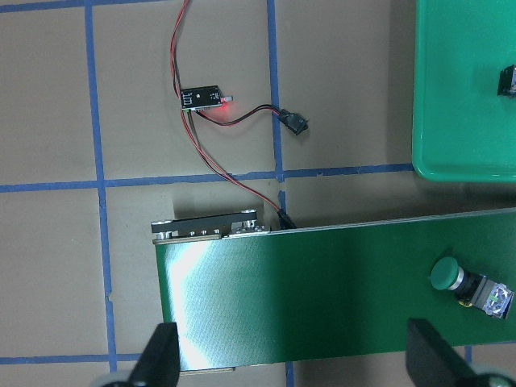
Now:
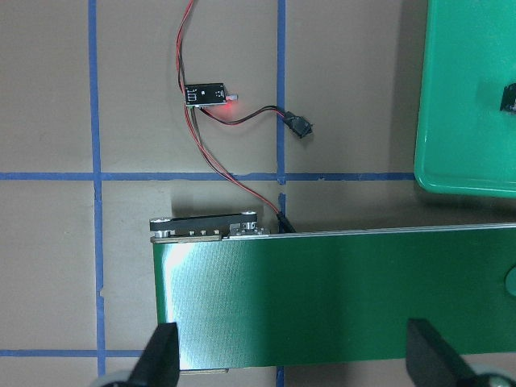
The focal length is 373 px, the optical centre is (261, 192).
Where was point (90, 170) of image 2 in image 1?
[94, 178]
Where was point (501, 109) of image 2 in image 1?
[499, 93]
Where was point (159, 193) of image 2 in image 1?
[161, 197]
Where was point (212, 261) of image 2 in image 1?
[214, 260]
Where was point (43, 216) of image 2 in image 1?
[51, 225]
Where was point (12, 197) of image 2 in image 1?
[21, 209]
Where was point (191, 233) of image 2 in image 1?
[192, 233]
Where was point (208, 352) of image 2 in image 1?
[215, 351]
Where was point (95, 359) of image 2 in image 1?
[107, 363]
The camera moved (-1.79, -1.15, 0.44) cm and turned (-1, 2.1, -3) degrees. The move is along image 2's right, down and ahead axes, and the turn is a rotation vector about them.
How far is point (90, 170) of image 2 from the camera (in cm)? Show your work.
Match in image 1: (94, 178)
Lens distortion: small
With the camera's turn undone = (94, 178) rotated by (1, -2.1, 3) degrees = (78, 162)
Shift in x = 78 - 90 = -12 px
Pixels from centre = 78 - 261 = -183 px
Depth = (focal length · move right - pixels from centre · move ahead) / shift = (373 · (-1.79) - (-183) · 0.44) / (-12) = (-667.67 - (-80.52)) / (-12) = -587.15 / (-12) = 48.9 cm
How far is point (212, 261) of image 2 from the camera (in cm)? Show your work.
Match in image 1: (214, 260)
Lens distortion: small
With the camera's turn undone = (214, 260) rotated by (1, -2.1, 3) degrees = (197, 251)
Shift in x = 197 - 212 = -15 px
Pixels from centre = 197 - 261 = -64 px
Depth = (focal length · move right - pixels from centre · move ahead) / shift = (373 · (-1.79) - (-64) · 0.44) / (-15) = (-667.67 - (-28.16)) / (-15) = -639.51 / (-15) = 42.6 cm
